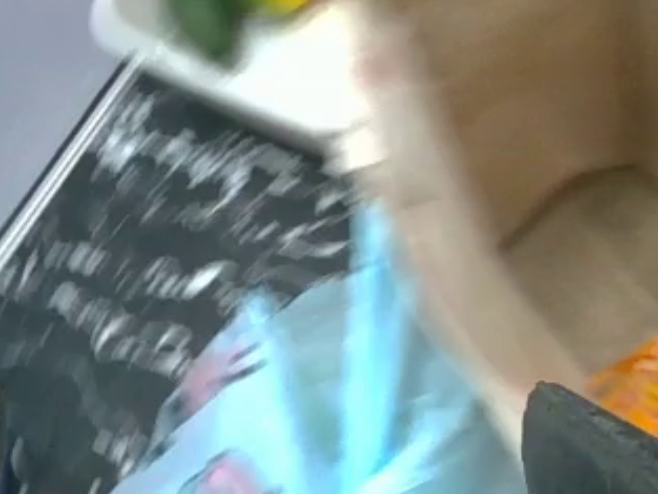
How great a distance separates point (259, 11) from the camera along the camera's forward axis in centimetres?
72.4

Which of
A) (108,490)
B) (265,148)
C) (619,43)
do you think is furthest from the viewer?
(265,148)

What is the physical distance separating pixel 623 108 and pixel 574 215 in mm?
75

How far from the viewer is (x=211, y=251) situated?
0.648 m

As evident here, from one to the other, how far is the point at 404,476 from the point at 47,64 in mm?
520

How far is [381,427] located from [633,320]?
18.9cm

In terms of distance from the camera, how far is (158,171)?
0.709 meters

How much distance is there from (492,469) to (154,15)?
1.568ft

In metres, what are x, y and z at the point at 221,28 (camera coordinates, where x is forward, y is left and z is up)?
(0.703, 0.083, 0.167)

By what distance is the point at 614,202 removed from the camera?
0.525m

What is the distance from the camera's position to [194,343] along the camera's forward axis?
2.023 ft

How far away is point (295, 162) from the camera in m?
0.654

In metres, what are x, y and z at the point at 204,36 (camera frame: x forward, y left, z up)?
(0.697, 0.095, 0.160)

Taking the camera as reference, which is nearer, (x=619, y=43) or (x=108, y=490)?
(x=619, y=43)

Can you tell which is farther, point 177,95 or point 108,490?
point 177,95

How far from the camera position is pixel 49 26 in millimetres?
769

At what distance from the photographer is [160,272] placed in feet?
2.165

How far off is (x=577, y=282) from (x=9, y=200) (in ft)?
1.615

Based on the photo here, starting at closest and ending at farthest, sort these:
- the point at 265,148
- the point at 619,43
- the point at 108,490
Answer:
1. the point at 619,43
2. the point at 108,490
3. the point at 265,148

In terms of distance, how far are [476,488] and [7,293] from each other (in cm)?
47.9

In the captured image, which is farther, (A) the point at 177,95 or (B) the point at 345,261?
(A) the point at 177,95

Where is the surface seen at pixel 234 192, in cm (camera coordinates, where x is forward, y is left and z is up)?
(66.5, 7.0, 3.9)

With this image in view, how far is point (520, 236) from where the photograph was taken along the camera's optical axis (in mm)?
535
